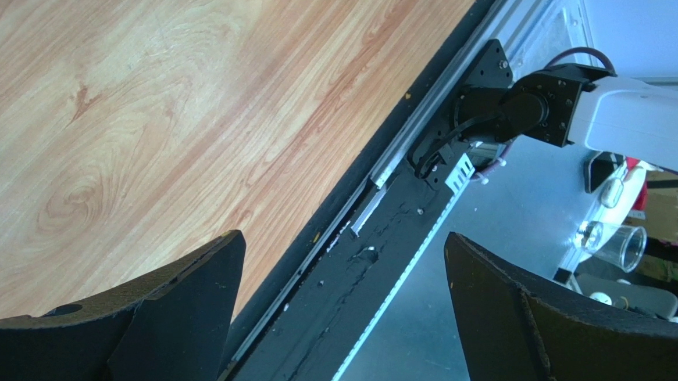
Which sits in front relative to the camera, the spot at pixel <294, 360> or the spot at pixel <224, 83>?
The spot at pixel <224, 83>
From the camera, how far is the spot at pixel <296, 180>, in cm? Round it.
36 centimeters
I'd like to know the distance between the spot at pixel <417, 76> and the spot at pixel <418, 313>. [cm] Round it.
31 centimeters
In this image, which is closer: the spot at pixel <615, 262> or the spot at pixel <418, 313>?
The spot at pixel <418, 313>
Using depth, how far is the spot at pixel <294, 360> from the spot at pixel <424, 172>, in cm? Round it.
25 centimeters
